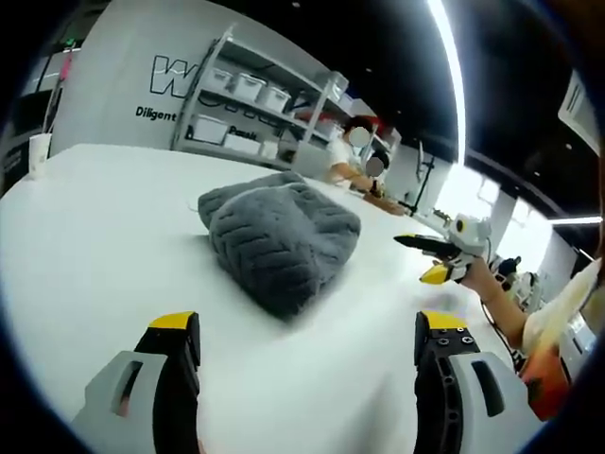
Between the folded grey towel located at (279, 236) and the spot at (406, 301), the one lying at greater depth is the spot at (406, 301).
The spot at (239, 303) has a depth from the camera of 15.7 cm.
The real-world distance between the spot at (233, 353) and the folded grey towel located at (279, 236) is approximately 9.8 cm.
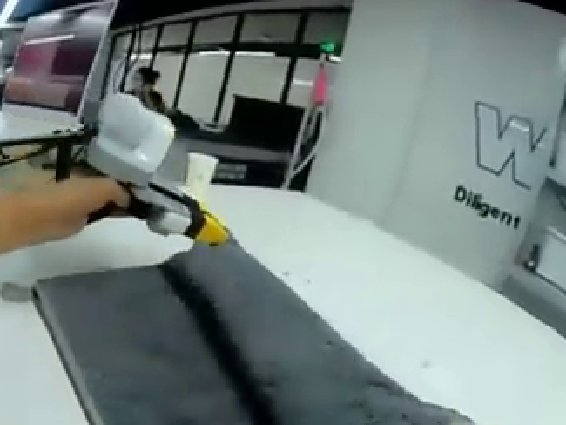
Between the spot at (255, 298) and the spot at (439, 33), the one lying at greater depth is the spot at (439, 33).
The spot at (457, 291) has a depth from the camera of 70.6 cm.
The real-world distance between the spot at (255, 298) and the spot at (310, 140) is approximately 253.8 cm.
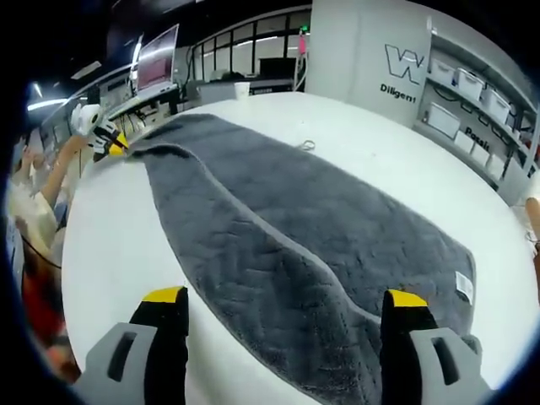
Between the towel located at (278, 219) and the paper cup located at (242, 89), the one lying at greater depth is the paper cup.
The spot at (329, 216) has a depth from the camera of 18.4 cm.
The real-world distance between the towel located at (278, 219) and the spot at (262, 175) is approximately 8.0 cm.
